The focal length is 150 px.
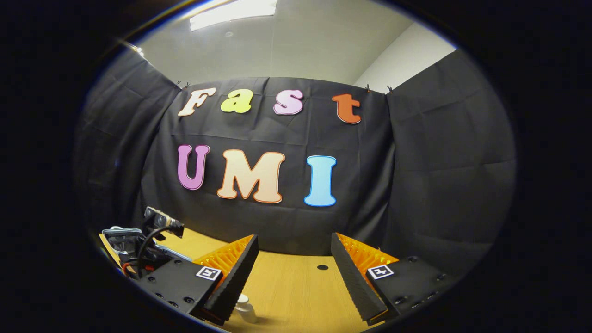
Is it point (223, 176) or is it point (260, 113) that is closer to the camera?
point (223, 176)

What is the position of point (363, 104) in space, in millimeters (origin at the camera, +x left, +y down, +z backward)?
(-511, -561, -939)

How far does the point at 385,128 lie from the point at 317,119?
495 millimetres

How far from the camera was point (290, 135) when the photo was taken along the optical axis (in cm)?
88.4

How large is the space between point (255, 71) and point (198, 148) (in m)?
2.31

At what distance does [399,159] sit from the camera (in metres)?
0.79

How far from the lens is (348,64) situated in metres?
1.71

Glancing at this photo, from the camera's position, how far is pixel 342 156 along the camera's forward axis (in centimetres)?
85.5

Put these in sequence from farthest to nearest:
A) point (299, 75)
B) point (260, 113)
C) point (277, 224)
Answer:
1. point (299, 75)
2. point (260, 113)
3. point (277, 224)

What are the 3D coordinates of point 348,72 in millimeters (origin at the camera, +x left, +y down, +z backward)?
(-900, -1899, -1913)

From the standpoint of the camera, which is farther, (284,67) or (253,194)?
(284,67)

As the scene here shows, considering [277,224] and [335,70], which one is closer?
[277,224]

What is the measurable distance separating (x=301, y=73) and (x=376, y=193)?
8.314 feet

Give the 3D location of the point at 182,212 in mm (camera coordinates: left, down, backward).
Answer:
(758, 325, -740)

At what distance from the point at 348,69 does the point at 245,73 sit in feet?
6.09

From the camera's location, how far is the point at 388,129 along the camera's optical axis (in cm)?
87.4

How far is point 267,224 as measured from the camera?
0.76 metres

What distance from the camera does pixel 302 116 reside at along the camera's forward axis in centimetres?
91.3

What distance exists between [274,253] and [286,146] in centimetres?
72.6

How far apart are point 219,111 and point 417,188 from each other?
4.535 ft

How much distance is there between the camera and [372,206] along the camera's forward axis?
0.80 m

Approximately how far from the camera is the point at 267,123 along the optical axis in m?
0.90

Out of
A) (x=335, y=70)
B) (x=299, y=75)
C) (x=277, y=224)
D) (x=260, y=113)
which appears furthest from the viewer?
(x=299, y=75)
